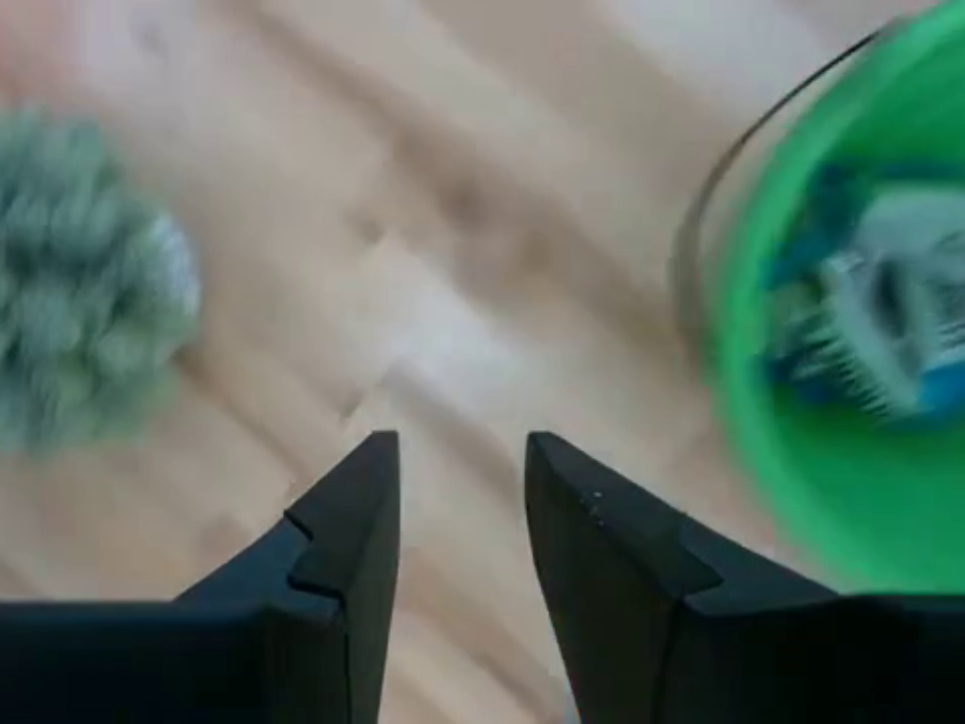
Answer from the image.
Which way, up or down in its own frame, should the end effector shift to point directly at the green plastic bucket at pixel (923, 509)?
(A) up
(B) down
(B)
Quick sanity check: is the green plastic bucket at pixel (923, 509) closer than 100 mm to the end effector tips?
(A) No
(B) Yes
(A)
